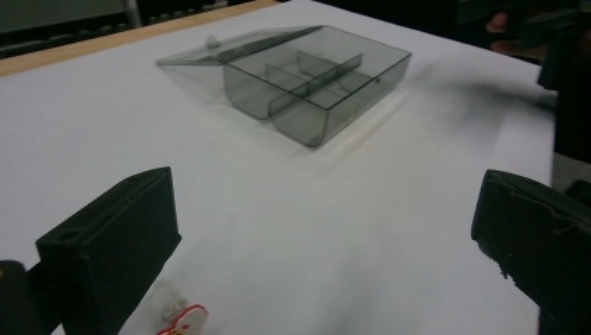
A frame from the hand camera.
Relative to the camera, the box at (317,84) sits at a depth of 32.8 cm.
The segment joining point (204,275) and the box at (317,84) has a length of 22.9 cm.
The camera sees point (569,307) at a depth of 6.0 cm.
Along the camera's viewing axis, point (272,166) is 25.1 cm out.
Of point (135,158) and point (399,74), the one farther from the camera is point (399,74).
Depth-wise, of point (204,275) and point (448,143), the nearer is point (204,275).
